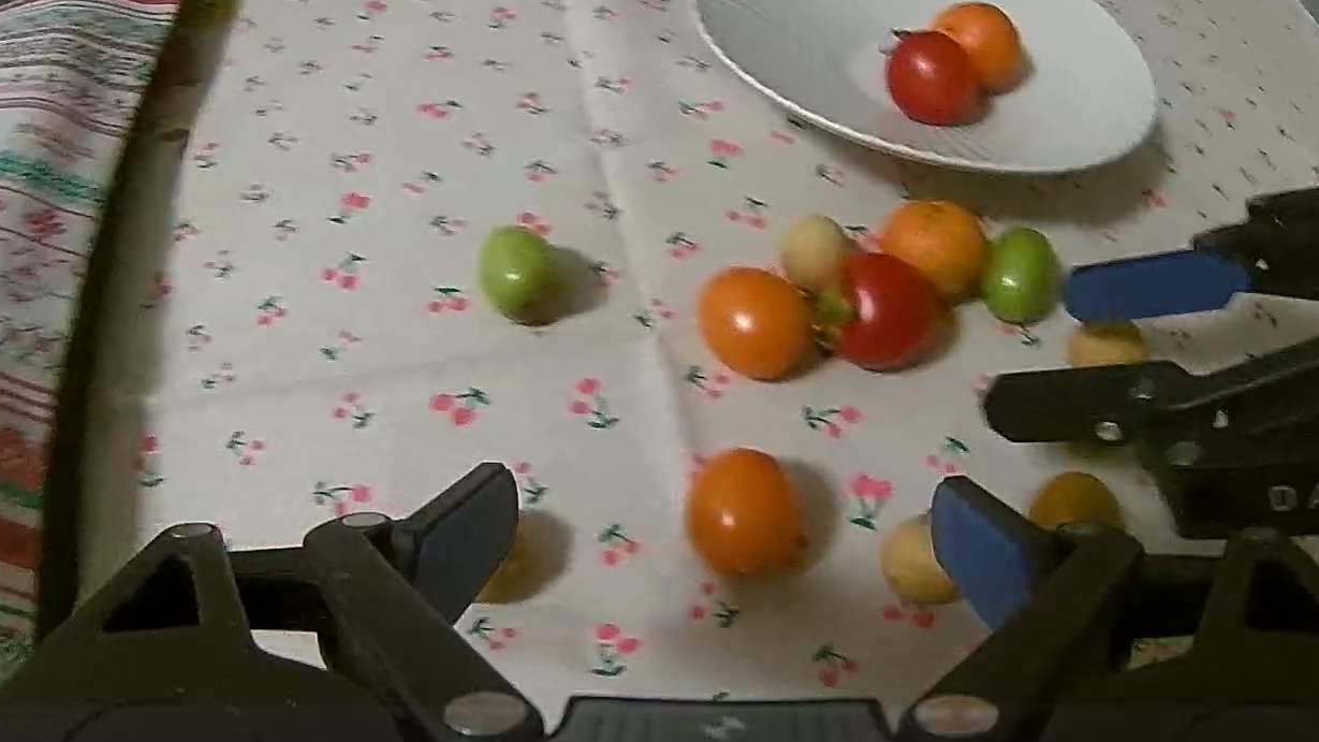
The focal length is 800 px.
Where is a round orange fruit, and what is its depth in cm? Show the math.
Position in the image: (745, 511)
Opposite edges: (736, 448), (749, 576)
Size in the image = sqrt((749 - 736)**2 + (576 - 448)**2) = 129 px
Real size ~ 3.4 cm
Depth = focal length * real size / size in the image = 800 * 3.4 / 129 = 21.1 cm
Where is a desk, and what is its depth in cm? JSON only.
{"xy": [405, 165], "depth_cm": 30.3}
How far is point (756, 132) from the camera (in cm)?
33.1
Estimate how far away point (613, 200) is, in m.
0.300
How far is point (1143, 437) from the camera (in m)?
0.149
